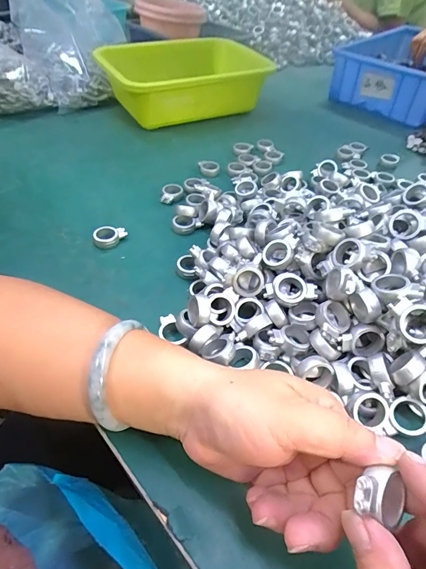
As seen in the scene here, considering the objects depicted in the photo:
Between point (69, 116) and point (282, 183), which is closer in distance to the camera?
point (282, 183)

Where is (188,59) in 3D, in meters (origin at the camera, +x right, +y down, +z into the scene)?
(-0.046, -0.422, 0.677)

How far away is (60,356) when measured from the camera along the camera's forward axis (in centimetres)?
21.5

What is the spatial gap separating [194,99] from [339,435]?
0.546 m

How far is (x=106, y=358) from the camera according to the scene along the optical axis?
20.9 cm

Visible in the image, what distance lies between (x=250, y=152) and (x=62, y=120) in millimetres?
312

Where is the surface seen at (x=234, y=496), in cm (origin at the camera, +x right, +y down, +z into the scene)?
(1.3, 12.8, 21.8)

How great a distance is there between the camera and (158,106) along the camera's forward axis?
543mm

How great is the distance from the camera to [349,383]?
255mm

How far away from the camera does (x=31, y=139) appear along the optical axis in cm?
51.7

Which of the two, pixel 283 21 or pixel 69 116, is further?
pixel 283 21

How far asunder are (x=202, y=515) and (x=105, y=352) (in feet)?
0.367

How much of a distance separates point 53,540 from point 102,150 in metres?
0.474

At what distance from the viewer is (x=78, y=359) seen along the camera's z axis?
214 mm

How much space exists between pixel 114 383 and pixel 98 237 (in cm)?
20.7

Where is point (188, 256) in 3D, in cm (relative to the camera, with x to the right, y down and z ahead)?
(-2.4, -2.7, 35.5)

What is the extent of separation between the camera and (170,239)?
1.264 feet

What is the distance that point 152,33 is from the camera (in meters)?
0.760

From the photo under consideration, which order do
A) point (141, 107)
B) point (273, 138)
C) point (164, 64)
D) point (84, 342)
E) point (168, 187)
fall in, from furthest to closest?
1. point (164, 64)
2. point (273, 138)
3. point (141, 107)
4. point (168, 187)
5. point (84, 342)

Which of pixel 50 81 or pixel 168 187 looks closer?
pixel 168 187

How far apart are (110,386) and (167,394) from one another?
0.036 m

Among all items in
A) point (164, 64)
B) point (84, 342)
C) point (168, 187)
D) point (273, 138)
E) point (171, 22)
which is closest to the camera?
point (84, 342)

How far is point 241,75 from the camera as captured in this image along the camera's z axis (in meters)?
0.569
